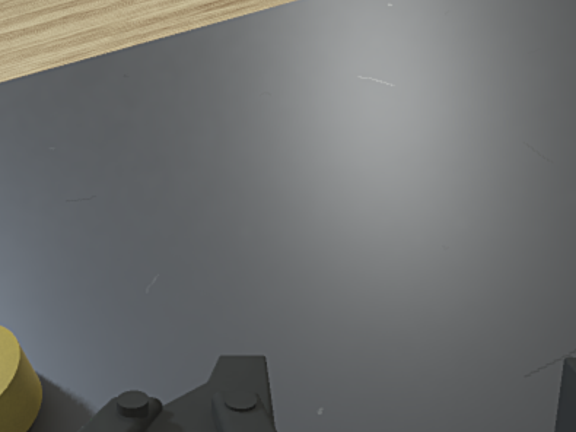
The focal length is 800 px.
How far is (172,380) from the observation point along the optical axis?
291 millimetres

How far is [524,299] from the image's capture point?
0.29 metres

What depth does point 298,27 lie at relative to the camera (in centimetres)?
46.9

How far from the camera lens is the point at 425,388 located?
273mm

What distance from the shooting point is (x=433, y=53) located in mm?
423

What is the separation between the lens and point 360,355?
0.29m

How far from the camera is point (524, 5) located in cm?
44.2

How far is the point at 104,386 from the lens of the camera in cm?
29.4
